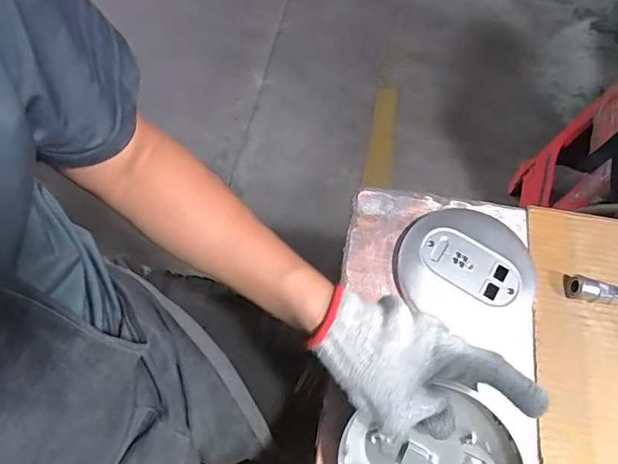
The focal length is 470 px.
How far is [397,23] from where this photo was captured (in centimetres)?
130.1

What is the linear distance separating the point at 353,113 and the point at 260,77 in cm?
29.5

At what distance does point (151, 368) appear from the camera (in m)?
0.455

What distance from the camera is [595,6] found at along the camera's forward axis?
1.432m

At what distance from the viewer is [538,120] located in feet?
4.411

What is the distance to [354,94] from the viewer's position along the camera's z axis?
4.482 feet

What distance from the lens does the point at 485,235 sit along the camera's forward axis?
46.6 cm

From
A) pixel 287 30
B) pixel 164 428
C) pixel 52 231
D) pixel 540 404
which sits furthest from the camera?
pixel 287 30

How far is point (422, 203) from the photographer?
1.644 feet

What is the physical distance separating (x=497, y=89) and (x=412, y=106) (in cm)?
27.3

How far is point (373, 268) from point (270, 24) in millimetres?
1331

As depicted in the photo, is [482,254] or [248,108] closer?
[482,254]

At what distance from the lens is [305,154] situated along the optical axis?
1.371 m

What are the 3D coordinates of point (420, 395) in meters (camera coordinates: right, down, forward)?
(0.078, 0.113, 0.323)

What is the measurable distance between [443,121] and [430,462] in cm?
111.7

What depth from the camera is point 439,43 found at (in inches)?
55.97

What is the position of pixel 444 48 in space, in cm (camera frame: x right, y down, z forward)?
(40.7, -55.0, 138.7)

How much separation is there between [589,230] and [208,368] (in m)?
0.428

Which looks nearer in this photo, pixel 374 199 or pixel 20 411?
pixel 20 411

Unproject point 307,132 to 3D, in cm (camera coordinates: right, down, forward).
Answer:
(-0.3, -29.4, 138.8)

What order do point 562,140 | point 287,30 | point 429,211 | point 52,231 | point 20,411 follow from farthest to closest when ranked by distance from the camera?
1. point 287,30
2. point 562,140
3. point 429,211
4. point 52,231
5. point 20,411

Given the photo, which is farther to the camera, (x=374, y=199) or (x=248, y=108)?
(x=248, y=108)

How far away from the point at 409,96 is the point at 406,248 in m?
0.970
